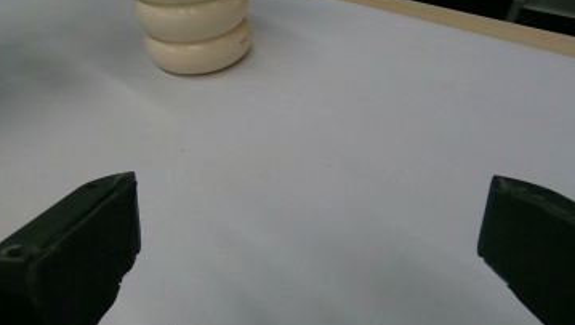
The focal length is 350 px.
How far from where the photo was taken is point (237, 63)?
332 mm

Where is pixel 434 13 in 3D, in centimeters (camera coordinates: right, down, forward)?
(18.6, -18.8, 44.2)

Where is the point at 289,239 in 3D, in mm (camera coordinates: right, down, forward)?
(1, 43, 198)

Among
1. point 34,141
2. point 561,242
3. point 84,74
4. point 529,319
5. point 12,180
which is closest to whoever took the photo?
point 561,242

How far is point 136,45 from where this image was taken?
36.7 cm

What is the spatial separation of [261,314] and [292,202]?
0.227 feet

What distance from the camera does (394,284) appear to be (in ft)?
0.583

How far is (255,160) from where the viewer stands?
24.1 cm

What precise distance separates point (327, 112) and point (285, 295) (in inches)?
5.82

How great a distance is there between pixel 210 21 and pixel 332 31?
0.476ft

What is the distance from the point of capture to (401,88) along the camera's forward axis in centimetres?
29.3

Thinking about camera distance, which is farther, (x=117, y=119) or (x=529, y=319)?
(x=117, y=119)

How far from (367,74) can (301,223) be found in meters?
0.167

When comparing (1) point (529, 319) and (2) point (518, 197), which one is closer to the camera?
(2) point (518, 197)

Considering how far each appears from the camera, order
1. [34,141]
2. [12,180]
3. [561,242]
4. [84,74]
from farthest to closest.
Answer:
[84,74] > [34,141] > [12,180] > [561,242]

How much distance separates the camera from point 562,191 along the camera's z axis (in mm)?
212

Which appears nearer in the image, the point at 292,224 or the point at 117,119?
the point at 292,224

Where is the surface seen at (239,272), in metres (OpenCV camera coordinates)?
(-0.026, 0.058, 0.184)

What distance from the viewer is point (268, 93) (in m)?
0.295

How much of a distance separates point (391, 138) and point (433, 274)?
102 mm

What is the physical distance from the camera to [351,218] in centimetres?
20.6

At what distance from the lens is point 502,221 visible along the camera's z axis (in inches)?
3.28

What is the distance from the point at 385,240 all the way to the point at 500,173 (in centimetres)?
9.2
